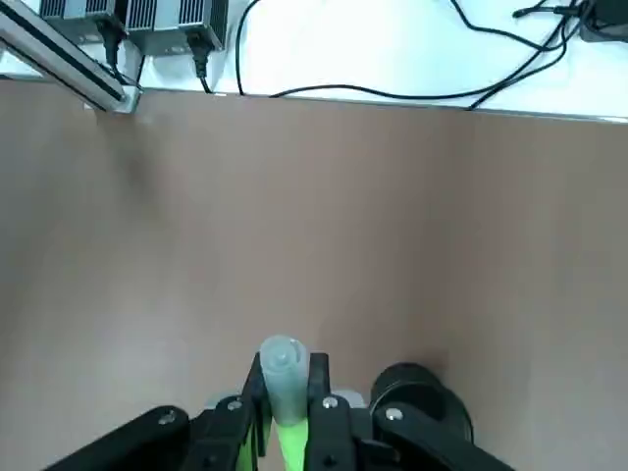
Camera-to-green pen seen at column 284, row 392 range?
126 mm
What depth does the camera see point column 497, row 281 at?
414 mm
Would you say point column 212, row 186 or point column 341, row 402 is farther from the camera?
Point column 212, row 186
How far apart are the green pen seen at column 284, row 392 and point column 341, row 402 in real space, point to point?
25 mm
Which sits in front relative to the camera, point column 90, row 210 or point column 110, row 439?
Point column 110, row 439
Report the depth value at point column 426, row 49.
478 mm
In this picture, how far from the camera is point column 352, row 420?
102 mm
